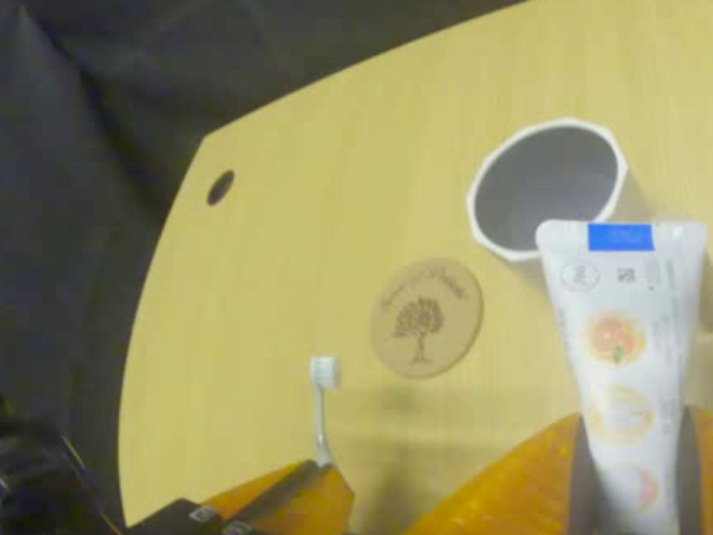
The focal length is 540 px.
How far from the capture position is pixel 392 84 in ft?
1.805

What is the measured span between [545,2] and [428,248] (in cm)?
33.4

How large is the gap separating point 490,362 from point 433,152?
8.72 inches

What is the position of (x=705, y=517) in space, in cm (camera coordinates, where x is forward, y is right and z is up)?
(7.6, 5.8, -6.0)

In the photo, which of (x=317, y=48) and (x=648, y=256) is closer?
(x=648, y=256)

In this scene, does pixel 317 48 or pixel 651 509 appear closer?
pixel 651 509

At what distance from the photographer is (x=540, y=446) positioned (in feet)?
0.419

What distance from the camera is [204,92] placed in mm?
797

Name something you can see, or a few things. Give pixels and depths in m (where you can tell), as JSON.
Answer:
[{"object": "toothpaste", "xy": [622, 366], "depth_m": 0.115}, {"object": "cup", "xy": [547, 188], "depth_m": 0.269}, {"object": "coaster", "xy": [426, 315], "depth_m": 0.365}, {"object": "toothbrush", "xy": [323, 408]}]

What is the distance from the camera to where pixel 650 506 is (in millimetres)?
110

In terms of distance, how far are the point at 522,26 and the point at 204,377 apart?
51.8 cm

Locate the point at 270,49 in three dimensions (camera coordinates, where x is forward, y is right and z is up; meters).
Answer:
(0.680, -0.151, 0.320)

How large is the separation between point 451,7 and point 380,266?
1.157 feet

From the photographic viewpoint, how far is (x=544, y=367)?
0.951 ft

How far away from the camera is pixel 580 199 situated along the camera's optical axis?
0.885 feet

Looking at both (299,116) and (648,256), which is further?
(299,116)

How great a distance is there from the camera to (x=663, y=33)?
340 millimetres

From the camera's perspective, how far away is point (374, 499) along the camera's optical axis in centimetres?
33.3
